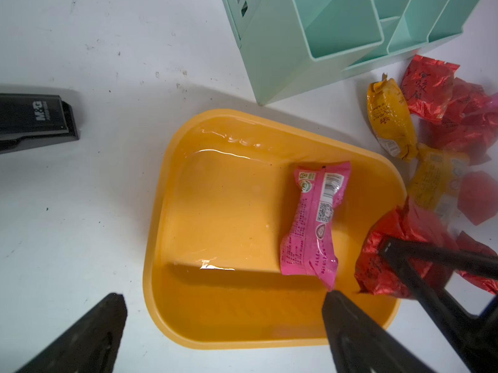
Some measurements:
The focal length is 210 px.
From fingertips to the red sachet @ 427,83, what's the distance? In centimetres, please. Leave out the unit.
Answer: 38.4
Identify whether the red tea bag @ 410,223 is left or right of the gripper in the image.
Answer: right
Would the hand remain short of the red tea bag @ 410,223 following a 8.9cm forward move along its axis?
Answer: No.
